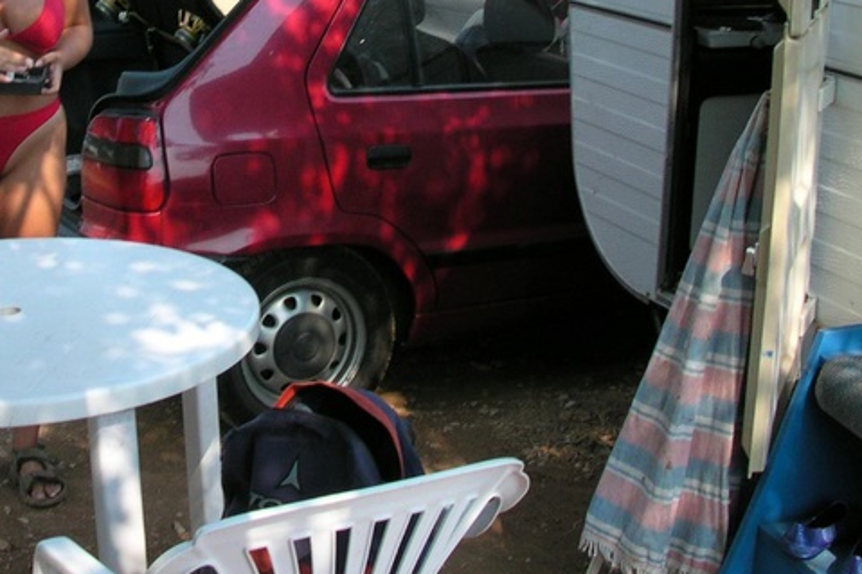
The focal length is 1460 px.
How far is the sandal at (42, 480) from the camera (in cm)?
439.8
